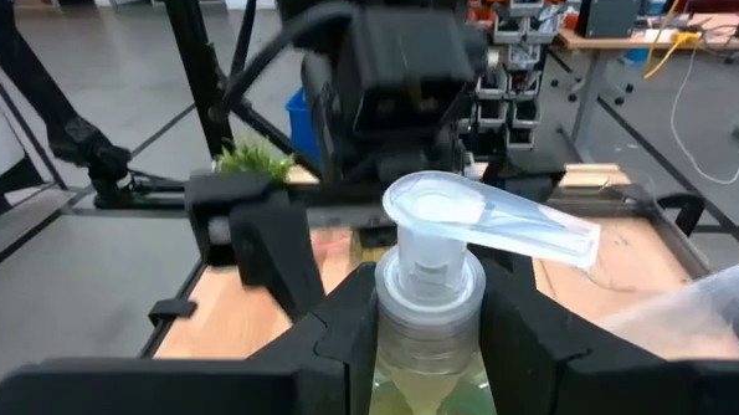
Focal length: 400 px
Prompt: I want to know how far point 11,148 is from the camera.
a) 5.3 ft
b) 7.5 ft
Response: b

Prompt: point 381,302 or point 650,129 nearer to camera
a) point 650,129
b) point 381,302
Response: b

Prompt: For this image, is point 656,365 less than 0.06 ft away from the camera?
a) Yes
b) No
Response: b

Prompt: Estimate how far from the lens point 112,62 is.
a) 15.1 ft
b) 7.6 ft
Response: a

